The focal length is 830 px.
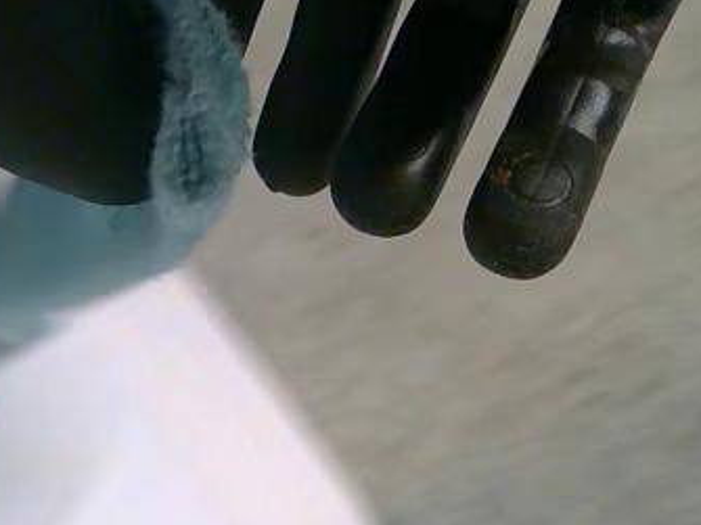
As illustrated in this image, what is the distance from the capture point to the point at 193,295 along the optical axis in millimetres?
664

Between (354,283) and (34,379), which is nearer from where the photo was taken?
(34,379)

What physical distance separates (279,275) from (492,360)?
0.592 feet

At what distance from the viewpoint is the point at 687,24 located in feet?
1.935

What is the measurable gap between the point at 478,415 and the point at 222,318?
21.9cm

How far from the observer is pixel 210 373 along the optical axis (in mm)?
632

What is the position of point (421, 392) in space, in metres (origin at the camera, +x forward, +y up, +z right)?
(0.673, -0.104, 0.056)

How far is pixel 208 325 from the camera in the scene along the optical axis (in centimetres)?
66.2

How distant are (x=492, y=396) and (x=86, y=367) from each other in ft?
1.058

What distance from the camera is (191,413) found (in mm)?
587

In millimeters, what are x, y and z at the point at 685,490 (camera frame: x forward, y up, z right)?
(677, -179, 262)

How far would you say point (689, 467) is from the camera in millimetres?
671

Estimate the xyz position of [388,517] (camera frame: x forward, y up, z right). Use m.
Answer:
(0.702, -0.215, 0.031)

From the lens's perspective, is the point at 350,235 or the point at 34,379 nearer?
the point at 34,379

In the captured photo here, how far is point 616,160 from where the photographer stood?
61.7cm

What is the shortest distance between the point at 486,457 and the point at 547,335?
0.371 ft

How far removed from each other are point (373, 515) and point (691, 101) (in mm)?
406

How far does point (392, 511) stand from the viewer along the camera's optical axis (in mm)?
700

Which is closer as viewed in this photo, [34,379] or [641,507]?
[34,379]

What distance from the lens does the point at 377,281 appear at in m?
0.653

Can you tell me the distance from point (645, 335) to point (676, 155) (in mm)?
137
